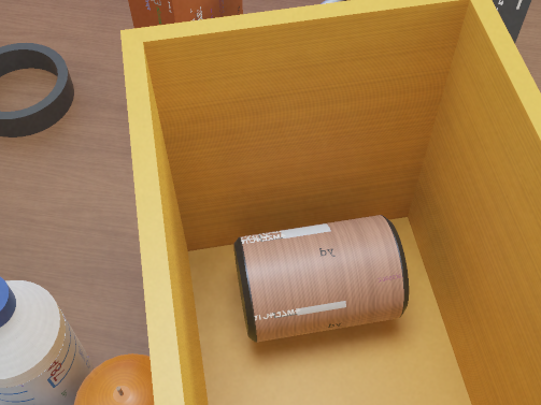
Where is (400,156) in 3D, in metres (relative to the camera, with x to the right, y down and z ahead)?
(0.091, -0.032, 0.493)

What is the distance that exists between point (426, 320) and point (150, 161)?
0.275 metres

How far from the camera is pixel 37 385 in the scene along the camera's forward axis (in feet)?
1.368

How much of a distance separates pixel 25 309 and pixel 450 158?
27.6 cm

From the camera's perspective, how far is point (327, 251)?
1.510 ft

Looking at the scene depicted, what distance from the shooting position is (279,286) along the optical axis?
17.77 inches

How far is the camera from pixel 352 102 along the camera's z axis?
0.437 m

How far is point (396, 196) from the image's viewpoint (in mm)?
535

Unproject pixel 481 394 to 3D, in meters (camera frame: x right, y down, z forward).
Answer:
(0.138, 0.126, 0.455)

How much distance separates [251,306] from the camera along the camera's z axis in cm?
45.0

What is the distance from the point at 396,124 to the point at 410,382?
18.0 cm

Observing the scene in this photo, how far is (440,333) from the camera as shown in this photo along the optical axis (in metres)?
0.506

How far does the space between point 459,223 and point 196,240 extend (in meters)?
0.199

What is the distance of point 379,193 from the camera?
528mm

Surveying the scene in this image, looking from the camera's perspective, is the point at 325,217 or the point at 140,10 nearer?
the point at 140,10

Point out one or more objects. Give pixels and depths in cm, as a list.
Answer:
- bottle (18, 347): 39.4 cm
- can (321, 277): 45.4 cm

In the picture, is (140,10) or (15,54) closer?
(140,10)

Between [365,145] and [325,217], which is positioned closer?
[365,145]
